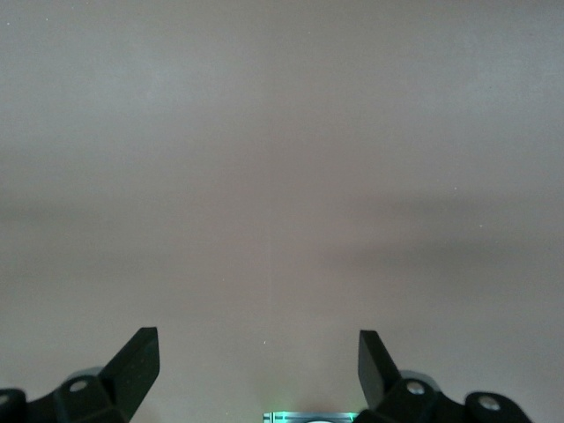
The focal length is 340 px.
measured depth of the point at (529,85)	50.5 cm
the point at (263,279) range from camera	59.1 cm
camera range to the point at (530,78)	50.2 cm
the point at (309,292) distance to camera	59.4 cm
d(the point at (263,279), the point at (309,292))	8.4 cm
